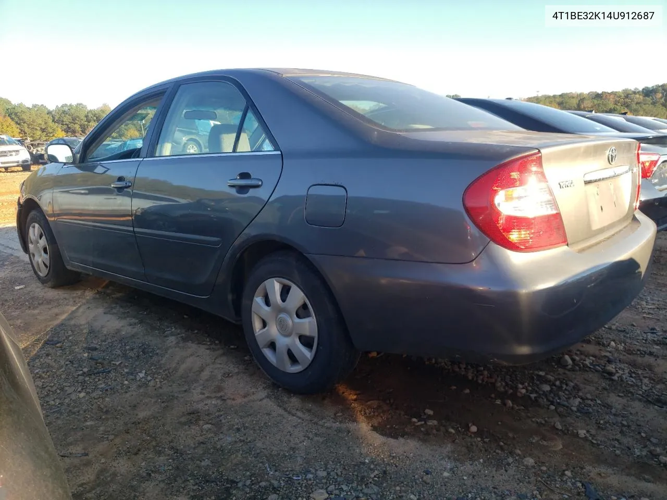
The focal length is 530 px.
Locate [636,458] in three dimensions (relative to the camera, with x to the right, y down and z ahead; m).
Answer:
(1.19, 0.82, 2.07)

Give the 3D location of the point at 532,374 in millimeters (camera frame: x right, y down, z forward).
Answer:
(1037, 648, 2754)

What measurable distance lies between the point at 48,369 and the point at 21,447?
199cm

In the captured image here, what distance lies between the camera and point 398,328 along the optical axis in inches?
85.6

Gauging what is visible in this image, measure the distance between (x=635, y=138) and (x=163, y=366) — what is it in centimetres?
442

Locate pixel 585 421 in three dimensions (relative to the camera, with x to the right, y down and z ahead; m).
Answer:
(1.12, 0.76, 2.33)

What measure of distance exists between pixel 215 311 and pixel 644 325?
104 inches

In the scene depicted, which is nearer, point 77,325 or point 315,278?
point 315,278

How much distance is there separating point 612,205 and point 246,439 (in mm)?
1942

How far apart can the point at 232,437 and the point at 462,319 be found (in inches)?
43.9

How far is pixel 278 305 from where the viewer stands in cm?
258

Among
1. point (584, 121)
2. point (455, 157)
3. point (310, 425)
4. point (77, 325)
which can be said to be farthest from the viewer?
point (584, 121)

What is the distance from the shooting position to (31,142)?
29.6m

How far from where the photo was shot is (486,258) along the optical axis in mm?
1912

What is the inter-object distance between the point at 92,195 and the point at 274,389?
2.06m

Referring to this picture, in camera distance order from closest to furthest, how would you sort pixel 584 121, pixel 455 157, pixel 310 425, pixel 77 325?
1. pixel 455 157
2. pixel 310 425
3. pixel 77 325
4. pixel 584 121

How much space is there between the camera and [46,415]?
8.27ft

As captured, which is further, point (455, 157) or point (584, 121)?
point (584, 121)

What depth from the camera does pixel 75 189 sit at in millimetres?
3936

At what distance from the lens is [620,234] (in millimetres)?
2434

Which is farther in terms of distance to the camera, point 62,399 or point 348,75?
point 348,75

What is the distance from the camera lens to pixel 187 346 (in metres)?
3.26

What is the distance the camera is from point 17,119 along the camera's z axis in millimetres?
52844
